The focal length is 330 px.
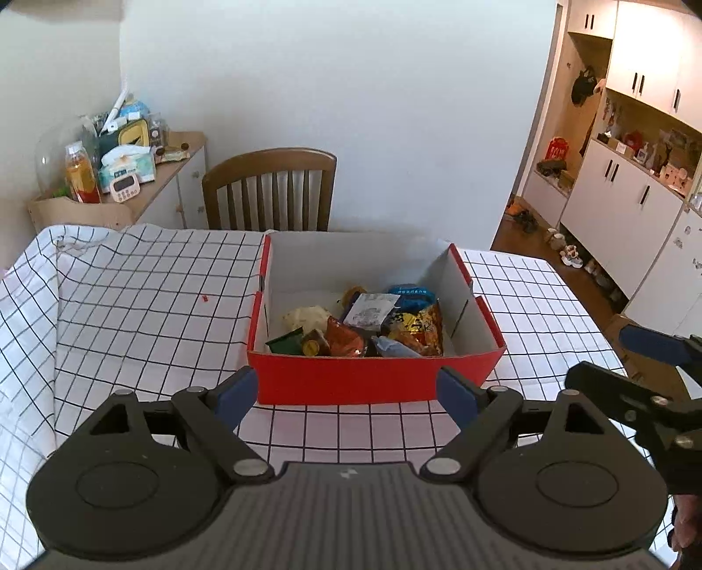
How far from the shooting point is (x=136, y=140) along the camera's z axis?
2.603ft

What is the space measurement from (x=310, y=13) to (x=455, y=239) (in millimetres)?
1131

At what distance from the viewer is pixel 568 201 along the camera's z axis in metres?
2.179

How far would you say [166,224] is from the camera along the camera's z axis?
2.604 feet

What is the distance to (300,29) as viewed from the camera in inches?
32.38

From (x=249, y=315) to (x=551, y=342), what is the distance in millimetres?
506

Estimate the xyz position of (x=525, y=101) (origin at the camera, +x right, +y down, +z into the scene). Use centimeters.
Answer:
(70.9, -76.3, 100.7)

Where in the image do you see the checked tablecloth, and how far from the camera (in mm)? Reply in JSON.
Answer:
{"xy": [131, 307], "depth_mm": 451}

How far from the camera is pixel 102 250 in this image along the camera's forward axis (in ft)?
1.696

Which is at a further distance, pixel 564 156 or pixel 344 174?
pixel 564 156

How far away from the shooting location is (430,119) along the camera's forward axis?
107.5 cm

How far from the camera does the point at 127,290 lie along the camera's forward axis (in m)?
0.479

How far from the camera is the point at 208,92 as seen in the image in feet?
3.054

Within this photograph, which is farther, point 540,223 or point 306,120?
point 540,223

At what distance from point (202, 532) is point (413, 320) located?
15.22 inches

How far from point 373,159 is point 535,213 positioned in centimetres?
217.7

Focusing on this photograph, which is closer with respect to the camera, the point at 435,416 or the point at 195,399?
the point at 195,399

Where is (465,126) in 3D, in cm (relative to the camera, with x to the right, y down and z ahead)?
(45.0, -63.7, 109.3)
